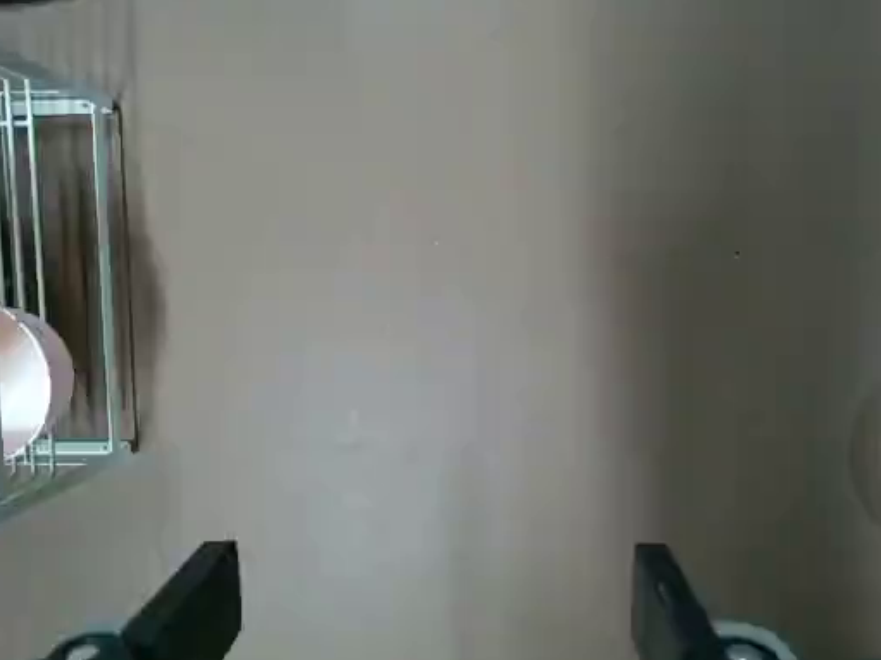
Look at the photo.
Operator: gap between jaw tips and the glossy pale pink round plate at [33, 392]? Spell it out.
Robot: forty-three centimetres
